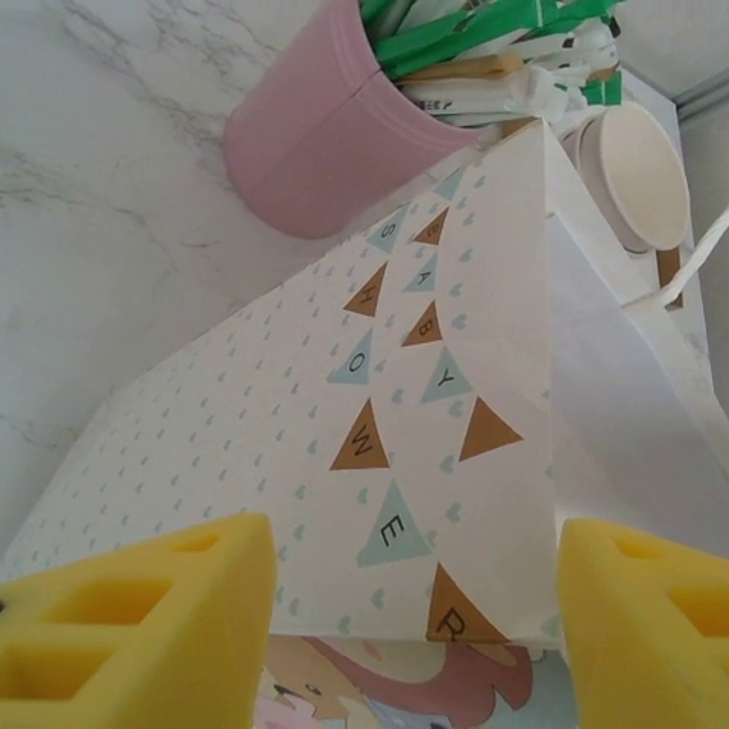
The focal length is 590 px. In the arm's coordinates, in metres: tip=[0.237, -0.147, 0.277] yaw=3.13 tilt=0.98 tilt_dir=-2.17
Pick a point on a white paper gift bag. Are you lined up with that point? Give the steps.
White paper gift bag: at (430, 395)
Spot straight below the gripper: (301, 539)
Offset right in the image ≈ 0.019 m
Offset up in the image ≈ 0.030 m
Image right, in the arm's axes = (cos(yaw), sin(yaw)) = (cos(3.13), sin(3.13)) = (-1.000, 0.012)
Image up, in the arm's axes = (-sin(yaw), cos(yaw)) = (-0.012, -1.000)
Move = offset right × image right + offset up × image up = 0.019 × (-1.000, 0.012) + 0.030 × (-0.012, -1.000) = (-0.019, -0.030) m
Goal = tip + move = (0.237, -0.147) + (-0.019, -0.030) = (0.218, -0.177) m
Distance to move = √((-0.019)² + (-0.030)²) = 0.036 m
Lined up (within 0.02 m)? 0.036 ≥ 0.02, so no
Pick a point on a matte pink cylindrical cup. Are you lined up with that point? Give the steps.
Matte pink cylindrical cup: at (309, 152)
Spot straight below the gripper: (301, 539)
Offset right in the image ≈ 0.069 m
Offset up in the image ≈ 0.199 m
Image right, in the arm's axes = (cos(yaw), sin(yaw)) = (cos(3.13), sin(3.13)) = (-1.000, 0.012)
Image up, in the arm's axes = (-sin(yaw), cos(yaw)) = (-0.012, -1.000)
Move = offset right × image right + offset up × image up = 0.069 × (-1.000, 0.012) + 0.199 × (-0.012, -1.000) = (-0.071, -0.198) m
Goal = tip + move = (0.237, -0.147) + (-0.071, -0.198) = (0.166, -0.345) m
Distance to move = √((-0.071)² + (-0.198)²) = 0.210 m
Lined up (within 0.02 m)? 0.210 ≥ 0.02, so no
